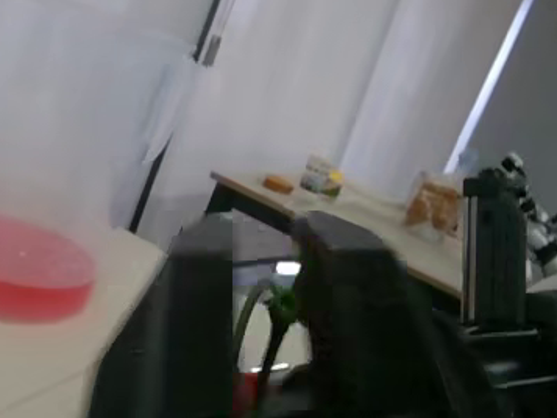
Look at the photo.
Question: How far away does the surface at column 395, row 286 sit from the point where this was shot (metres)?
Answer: 0.075 m.

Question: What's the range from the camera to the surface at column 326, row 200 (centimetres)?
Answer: 173.1 cm.

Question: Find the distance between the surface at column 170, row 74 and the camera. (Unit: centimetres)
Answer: 53.6 cm.

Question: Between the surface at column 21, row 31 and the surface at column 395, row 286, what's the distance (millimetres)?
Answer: 431 mm.

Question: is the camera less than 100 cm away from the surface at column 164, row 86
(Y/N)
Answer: Y.

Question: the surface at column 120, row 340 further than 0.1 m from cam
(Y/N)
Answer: N.

